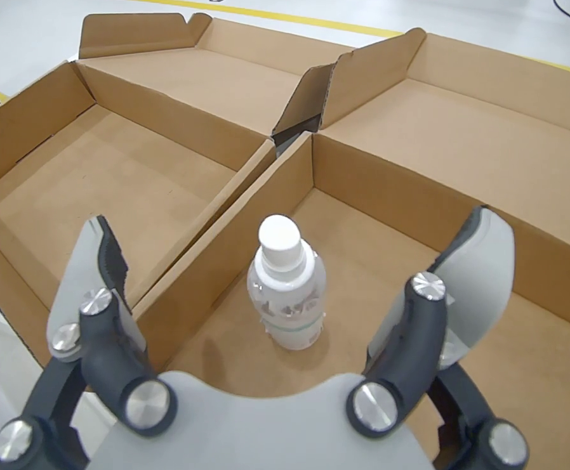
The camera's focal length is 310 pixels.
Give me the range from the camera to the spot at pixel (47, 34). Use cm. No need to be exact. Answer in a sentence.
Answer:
The range from the camera to the spot at pixel (47, 34) is 203 cm.
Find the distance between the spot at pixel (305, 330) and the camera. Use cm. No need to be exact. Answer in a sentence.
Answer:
Along the camera's viewing axis, the spot at pixel (305, 330) is 17 cm out.
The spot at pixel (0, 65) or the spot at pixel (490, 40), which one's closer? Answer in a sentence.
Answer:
When the spot at pixel (490, 40) and the spot at pixel (0, 65) are compared by distance to the camera, the closer is the spot at pixel (490, 40).
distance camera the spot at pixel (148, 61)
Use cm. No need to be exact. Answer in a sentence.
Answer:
From the viewpoint of this photo, the spot at pixel (148, 61) is 36 cm away.
